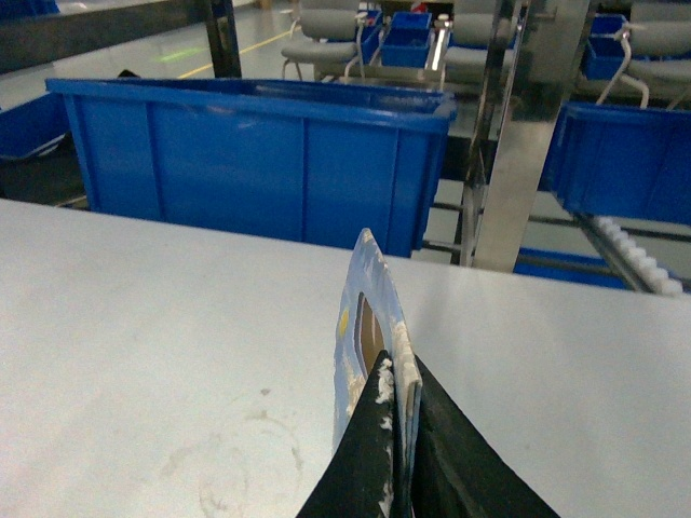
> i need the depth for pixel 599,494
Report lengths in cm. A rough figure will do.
Around 24 cm.
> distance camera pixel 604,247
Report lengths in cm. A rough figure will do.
Maybe 68 cm.
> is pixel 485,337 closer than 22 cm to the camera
No.
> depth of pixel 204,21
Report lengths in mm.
About 1010 mm from the camera.
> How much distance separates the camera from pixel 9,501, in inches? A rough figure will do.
9 in or so.
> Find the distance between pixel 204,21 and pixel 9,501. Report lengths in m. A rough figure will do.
Around 1.06 m.
